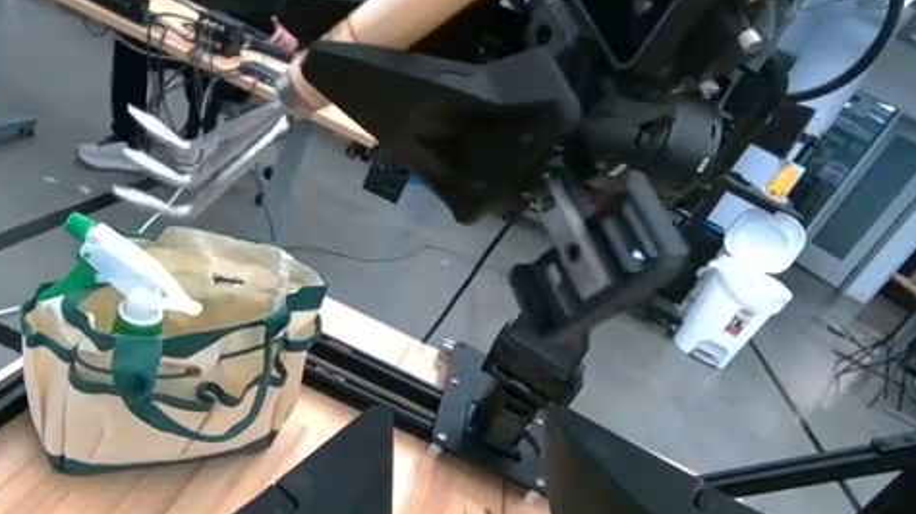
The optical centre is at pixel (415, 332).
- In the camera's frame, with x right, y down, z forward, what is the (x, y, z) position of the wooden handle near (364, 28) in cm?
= (-1.5, -8.9, 18.3)
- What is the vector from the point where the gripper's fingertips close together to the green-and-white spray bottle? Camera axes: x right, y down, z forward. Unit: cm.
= (-19.0, -6.1, 27.7)
